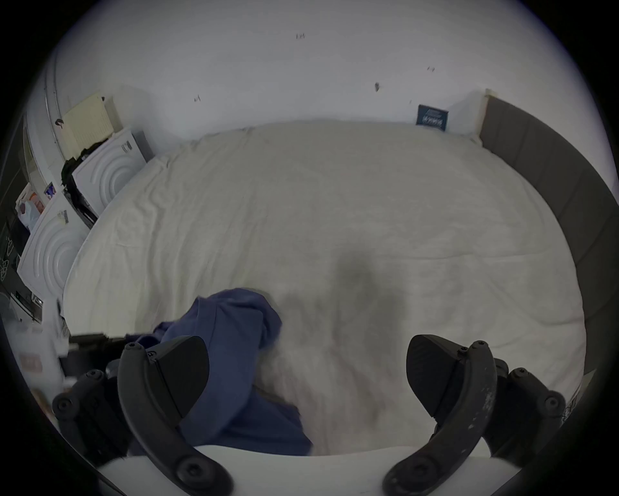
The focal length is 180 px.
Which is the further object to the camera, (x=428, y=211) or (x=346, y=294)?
(x=428, y=211)

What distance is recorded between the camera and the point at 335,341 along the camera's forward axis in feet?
0.644

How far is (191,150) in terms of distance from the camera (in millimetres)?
704

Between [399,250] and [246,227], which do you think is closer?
[399,250]

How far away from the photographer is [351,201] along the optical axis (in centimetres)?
33.1

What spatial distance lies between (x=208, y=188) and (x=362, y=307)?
1.502 ft

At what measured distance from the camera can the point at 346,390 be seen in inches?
6.36

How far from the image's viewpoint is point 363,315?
0.210 m

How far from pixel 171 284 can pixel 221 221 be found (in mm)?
154

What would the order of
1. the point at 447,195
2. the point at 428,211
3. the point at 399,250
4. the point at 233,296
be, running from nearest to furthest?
1. the point at 233,296
2. the point at 399,250
3. the point at 428,211
4. the point at 447,195

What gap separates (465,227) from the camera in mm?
265

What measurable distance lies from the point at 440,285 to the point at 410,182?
0.248 m

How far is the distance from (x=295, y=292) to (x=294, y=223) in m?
0.124

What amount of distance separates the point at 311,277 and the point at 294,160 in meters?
0.347

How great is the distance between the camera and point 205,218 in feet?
1.132

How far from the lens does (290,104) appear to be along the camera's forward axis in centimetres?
74.2

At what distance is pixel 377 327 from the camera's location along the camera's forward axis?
19.9cm

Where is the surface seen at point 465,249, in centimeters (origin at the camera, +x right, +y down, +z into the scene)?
(26.5, 0.2, 23.9)

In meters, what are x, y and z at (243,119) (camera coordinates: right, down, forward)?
(-0.367, -0.720, 0.813)

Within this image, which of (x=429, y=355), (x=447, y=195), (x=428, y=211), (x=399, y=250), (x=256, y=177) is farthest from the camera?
(x=256, y=177)

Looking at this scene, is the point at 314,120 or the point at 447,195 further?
the point at 314,120

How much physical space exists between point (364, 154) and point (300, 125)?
1.389ft

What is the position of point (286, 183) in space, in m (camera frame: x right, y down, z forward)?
(-0.051, -0.145, 0.387)
